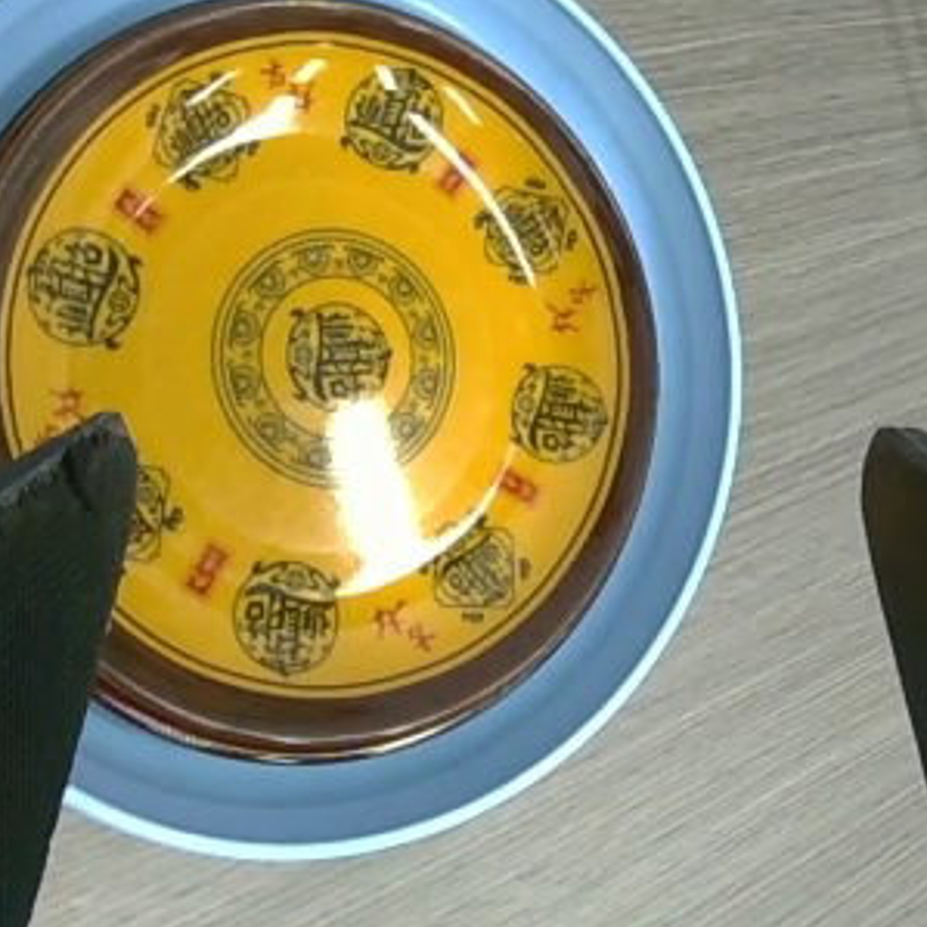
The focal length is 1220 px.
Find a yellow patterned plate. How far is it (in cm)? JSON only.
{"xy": [317, 367], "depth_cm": 25.5}
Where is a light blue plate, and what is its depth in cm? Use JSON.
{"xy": [696, 382], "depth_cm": 29.6}
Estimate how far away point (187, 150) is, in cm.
24.5
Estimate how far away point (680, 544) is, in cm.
28.5
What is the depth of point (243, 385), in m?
0.246
